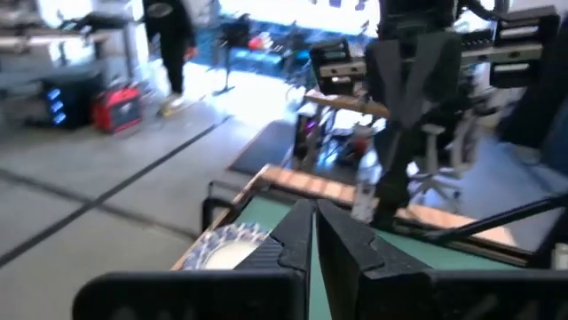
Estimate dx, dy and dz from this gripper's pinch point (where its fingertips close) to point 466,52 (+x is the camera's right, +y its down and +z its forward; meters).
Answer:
(0.135, -0.108, 0.120)

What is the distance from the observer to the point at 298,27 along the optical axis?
4.541 m

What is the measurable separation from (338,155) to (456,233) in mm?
2326

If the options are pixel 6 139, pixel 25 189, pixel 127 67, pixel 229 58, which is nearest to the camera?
pixel 25 189

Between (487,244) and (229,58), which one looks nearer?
(487,244)

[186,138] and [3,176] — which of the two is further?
[186,138]

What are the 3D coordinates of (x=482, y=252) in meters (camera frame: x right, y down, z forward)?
(0.502, 0.230, 0.731)

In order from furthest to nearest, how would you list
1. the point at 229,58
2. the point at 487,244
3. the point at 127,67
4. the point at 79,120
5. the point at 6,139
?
1. the point at 229,58
2. the point at 127,67
3. the point at 79,120
4. the point at 6,139
5. the point at 487,244

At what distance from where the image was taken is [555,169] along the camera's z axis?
3.795m

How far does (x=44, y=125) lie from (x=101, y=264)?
2.461m

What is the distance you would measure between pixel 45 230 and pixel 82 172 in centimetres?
76.7

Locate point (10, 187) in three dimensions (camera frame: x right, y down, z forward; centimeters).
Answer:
(-203.5, 17.5, 209.5)

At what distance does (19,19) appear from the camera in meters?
3.009

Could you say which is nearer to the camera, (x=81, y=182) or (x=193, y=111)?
(x=81, y=182)

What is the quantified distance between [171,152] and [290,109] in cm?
217.2

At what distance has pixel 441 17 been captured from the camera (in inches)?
9.38

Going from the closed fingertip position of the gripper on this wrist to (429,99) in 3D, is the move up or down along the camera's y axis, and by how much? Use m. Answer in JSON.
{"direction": "up", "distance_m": 0.068}

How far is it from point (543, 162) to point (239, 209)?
16.022 ft

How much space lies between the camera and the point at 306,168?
2.758m

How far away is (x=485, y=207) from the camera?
277.1 centimetres

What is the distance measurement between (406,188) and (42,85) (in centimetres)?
371.7

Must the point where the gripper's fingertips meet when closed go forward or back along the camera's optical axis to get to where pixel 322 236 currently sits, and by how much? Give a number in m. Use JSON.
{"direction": "back", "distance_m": 0.019}

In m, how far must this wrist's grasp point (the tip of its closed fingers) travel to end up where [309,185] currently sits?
0.836

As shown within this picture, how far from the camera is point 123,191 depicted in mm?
2241

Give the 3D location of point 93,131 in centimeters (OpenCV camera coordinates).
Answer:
(-215.3, -35.8, 317.8)

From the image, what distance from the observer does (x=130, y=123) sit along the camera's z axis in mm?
3452

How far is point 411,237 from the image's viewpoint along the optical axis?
76.6 cm
